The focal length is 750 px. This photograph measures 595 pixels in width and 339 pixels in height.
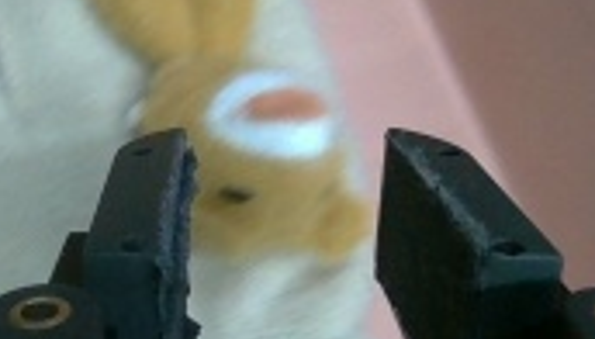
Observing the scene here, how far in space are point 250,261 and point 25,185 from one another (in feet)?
0.15

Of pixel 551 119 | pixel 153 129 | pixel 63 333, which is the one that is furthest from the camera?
pixel 551 119

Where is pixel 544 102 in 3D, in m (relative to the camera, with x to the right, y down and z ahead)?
(0.061, -0.017, 0.193)

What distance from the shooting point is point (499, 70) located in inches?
7.99

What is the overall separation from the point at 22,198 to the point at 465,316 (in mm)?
90

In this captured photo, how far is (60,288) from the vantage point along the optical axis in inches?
2.68

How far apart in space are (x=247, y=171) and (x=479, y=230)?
6.3cm

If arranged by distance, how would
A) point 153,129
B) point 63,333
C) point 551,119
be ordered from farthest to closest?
point 551,119 > point 153,129 > point 63,333

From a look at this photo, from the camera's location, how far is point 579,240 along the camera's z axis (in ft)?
0.65

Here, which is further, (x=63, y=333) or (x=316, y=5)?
(x=316, y=5)

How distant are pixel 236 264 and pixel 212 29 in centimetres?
5.0

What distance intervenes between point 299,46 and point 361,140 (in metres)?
0.04

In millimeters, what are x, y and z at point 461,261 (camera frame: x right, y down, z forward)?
(16, 9, 78)

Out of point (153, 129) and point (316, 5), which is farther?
point (316, 5)

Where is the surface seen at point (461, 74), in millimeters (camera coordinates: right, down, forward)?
(45, -27, 216)

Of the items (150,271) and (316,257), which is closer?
(150,271)

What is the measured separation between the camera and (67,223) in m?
0.14

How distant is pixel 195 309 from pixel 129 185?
0.06m

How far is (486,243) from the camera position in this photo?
0.07 metres

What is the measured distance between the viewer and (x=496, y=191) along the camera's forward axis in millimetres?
85

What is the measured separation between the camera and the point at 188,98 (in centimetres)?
13.8

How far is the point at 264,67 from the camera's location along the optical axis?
14.5 cm

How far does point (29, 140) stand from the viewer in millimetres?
141
